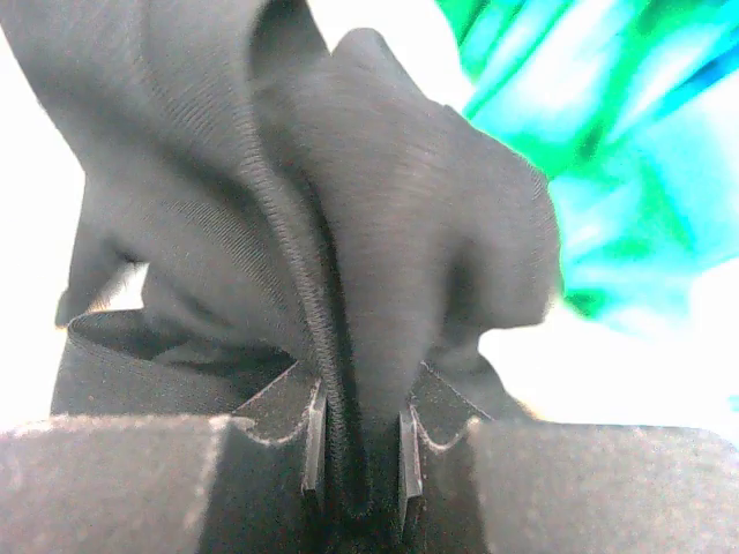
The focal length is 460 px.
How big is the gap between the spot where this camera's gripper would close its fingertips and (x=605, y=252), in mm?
112

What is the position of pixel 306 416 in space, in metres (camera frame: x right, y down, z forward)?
(-0.011, 0.023, 0.078)

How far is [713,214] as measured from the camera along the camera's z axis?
0.159 meters

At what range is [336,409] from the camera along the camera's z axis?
86 mm

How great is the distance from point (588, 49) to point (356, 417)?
169 mm

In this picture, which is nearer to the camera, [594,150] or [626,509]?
[626,509]

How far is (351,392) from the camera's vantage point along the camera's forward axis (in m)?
0.086

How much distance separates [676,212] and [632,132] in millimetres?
34

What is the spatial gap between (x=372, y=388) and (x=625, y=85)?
165 mm

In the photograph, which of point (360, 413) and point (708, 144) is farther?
point (708, 144)

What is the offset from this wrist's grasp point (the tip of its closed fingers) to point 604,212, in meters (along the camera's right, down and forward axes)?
(0.096, -0.047, 0.033)

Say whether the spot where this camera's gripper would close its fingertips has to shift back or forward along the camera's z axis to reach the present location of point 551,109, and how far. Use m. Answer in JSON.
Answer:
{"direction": "forward", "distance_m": 0.034}

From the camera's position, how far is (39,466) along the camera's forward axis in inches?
1.25

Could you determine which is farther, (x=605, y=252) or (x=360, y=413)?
(x=605, y=252)

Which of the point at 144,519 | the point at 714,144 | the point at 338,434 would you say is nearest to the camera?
the point at 144,519

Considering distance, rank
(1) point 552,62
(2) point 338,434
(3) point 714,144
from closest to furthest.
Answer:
(2) point 338,434, (3) point 714,144, (1) point 552,62

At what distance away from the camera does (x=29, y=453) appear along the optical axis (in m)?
0.032

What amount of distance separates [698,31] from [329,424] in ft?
0.621

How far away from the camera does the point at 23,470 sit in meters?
0.032

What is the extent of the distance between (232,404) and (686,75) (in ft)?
0.628

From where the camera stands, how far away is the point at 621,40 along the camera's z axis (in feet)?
0.570

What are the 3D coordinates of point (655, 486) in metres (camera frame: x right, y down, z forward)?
(0.020, 0.014, 0.031)

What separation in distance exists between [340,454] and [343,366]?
17mm

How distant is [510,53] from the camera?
0.176 meters

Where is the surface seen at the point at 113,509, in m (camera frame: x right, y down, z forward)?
(-0.017, 0.015, 0.030)

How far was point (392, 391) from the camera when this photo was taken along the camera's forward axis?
0.283 feet

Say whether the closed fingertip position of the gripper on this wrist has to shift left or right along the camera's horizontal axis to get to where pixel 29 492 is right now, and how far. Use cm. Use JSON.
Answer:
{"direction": "left", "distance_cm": 2.2}
